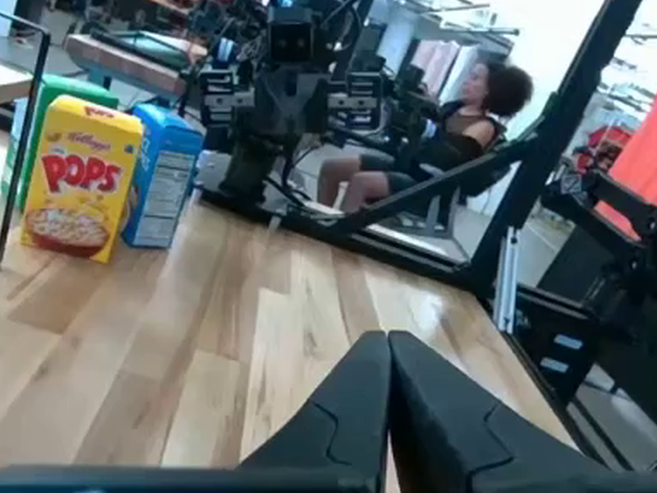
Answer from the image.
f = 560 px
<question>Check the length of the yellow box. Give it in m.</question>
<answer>It measures roughly 0.127 m.</answer>
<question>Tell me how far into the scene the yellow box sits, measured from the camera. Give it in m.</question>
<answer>Looks like 0.455 m.</answer>
